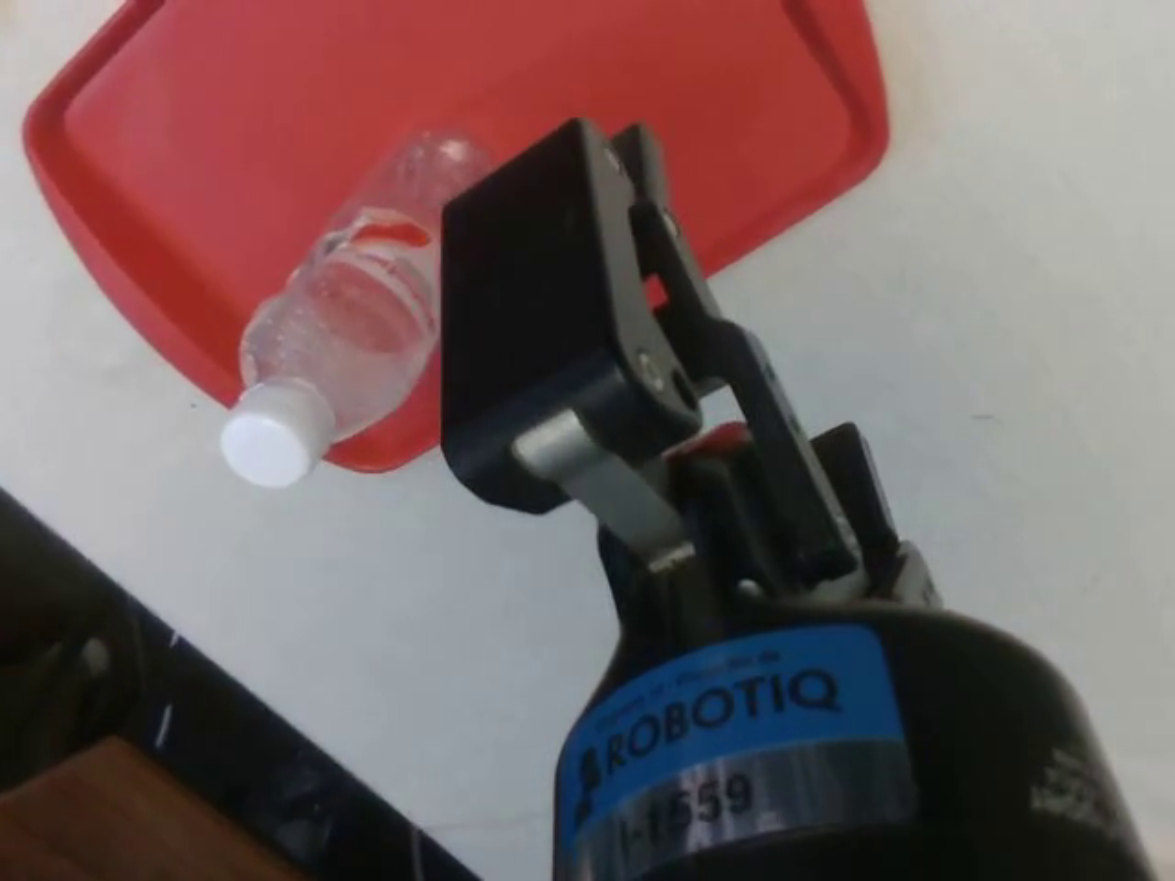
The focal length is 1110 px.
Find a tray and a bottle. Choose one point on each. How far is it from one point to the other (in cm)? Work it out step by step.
Tray: pixel (223, 111), depth ≈ 54.3 cm
Bottle: pixel (358, 312), depth ≈ 39.6 cm
Difference across the image ≈ 15.0 cm
Depth difference = 54.3 - 39.6 = 14.7 cm
Total distance = sqrt(difference across the image^2 + depth difference^2) = sqrt(15.0^2 + 14.7^2) = 21.0 cm
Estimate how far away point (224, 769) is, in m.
2.003
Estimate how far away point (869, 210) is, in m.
0.527
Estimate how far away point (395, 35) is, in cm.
50.9
